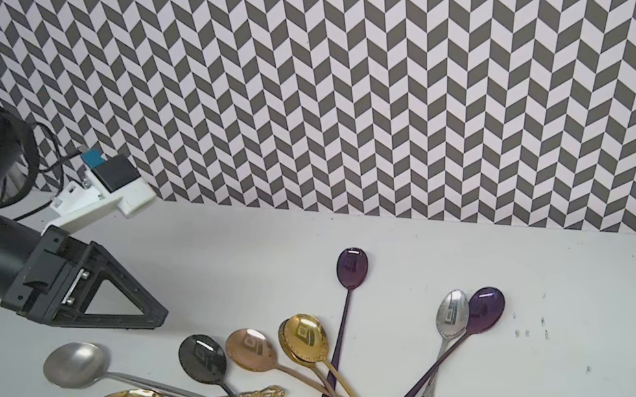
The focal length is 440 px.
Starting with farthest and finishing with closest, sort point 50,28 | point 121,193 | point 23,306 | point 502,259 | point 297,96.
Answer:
point 50,28 → point 297,96 → point 502,259 → point 121,193 → point 23,306

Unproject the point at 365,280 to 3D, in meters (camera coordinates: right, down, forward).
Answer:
(0.062, 0.097, 0.531)

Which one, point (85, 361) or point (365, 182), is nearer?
point (85, 361)

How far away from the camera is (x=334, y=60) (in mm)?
568

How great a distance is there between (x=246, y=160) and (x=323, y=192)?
0.121 m

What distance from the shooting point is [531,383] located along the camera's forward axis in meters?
0.385

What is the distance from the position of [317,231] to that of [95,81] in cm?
37.6

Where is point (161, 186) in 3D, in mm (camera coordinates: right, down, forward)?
(-244, -12, 755)

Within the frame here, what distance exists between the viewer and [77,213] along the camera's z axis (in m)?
0.384

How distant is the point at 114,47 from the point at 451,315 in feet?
1.814

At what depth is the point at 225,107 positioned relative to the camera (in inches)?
25.52

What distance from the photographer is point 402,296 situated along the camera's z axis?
0.501 metres

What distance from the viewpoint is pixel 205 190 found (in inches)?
28.71

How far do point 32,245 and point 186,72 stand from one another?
13.71 inches

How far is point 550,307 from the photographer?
461mm

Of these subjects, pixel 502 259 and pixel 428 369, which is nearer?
pixel 428 369

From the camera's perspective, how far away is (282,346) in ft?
1.476

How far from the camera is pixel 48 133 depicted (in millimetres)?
771

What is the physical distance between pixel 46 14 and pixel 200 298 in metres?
0.420

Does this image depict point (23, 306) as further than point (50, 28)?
No

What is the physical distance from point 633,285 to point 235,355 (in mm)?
467

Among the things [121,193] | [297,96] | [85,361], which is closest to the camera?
[121,193]

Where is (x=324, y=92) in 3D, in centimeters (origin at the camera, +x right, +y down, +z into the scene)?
(1.4, -12.6, 59.1)
